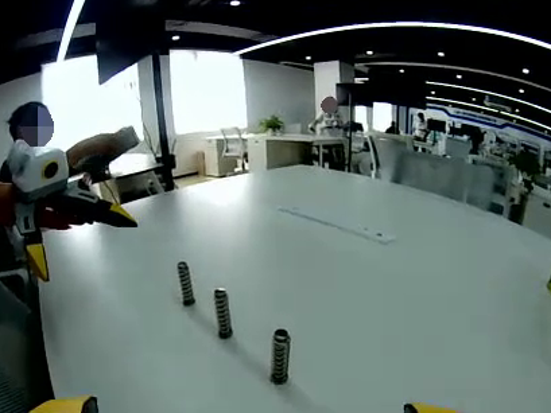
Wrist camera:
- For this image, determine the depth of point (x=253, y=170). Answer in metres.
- ~4.248 metres.
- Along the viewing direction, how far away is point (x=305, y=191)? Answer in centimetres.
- ~89.3 centimetres.
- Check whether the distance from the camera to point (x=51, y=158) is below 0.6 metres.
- Yes.
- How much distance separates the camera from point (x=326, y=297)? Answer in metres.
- ~0.355 metres.
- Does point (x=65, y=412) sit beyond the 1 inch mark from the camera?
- Yes.
